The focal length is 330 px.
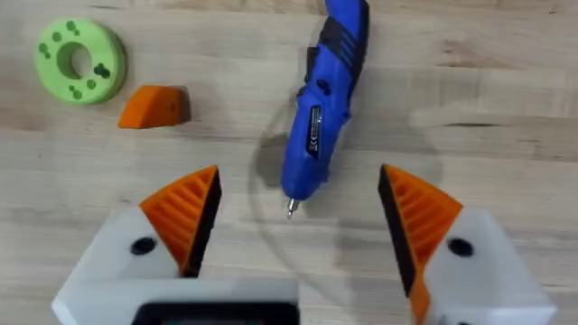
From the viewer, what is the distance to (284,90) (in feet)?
1.152

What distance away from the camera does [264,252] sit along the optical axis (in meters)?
0.378

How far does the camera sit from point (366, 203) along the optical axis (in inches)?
14.30

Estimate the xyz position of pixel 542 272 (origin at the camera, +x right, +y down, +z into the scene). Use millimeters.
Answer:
(274, 127, 363)

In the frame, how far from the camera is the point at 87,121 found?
368mm

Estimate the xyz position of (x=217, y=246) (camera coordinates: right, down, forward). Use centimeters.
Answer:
(-8.7, 10.2, 38.0)

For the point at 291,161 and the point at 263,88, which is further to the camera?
the point at 263,88

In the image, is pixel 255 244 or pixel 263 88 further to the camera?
pixel 255 244

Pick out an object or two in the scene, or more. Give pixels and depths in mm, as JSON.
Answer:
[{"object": "blue screwdriver", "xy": [315, 117], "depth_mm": 312}]

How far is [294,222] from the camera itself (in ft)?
1.217

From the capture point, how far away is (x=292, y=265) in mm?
379

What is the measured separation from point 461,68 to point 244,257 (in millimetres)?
311

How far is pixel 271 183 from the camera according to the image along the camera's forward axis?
366 mm

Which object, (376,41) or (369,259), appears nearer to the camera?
(376,41)

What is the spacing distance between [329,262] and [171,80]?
0.266 meters

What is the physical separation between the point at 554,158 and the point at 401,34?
8.14 inches

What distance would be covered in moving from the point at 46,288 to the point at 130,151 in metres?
0.206

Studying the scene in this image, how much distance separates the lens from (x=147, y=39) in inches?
13.84
